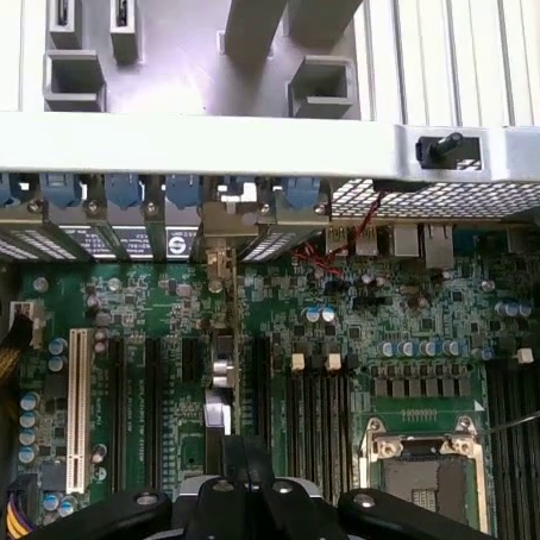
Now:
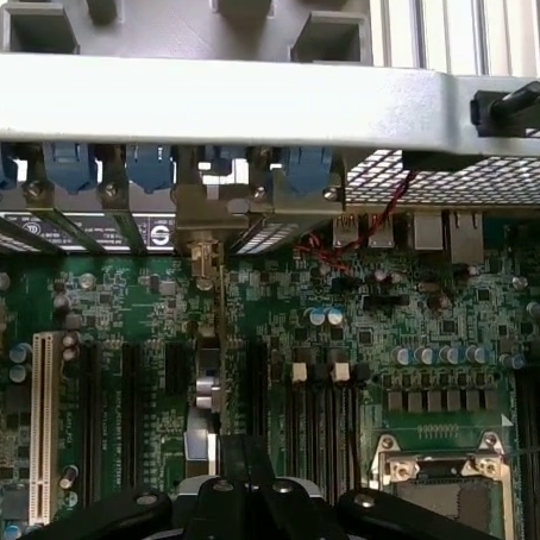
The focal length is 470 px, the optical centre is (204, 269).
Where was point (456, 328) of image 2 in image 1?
[433, 326]
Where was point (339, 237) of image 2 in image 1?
[331, 246]
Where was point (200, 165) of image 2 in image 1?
[219, 188]
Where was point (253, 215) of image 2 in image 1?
[261, 226]
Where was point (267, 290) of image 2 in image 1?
[269, 292]
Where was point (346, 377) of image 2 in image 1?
[338, 366]
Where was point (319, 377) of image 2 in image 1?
[315, 367]
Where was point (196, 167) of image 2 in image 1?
[216, 189]
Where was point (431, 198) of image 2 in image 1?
[406, 212]
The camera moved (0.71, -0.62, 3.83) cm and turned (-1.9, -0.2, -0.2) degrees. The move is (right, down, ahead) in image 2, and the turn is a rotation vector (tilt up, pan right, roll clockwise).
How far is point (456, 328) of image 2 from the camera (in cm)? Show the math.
In image 1: (433, 326)
Lens distortion: small
Corrected for the turn = (433, 326) rotated by (1.9, 0.2, 0.2) degrees = (434, 311)
Parallax in x = 434 - 456 = -22 px
Pixels from centre = 434 - 204 = 230 px
Depth = (focal length * move right - pixels from centre * move ahead) / parallax = (470 * 0.71 - 230 * 3.83) / (-22) = (333.7 - 880.9) / (-22) = -547.2 / (-22) = 24.9 cm
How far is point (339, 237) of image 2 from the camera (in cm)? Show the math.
In image 1: (331, 246)
Lens distortion: small
Corrected for the turn = (331, 246) rotated by (1.9, 0.2, 0.2) degrees = (333, 231)
Parallax in x = 333 - 339 = -6 px, too small to triangulate
Estimated depth: about 23.0 cm
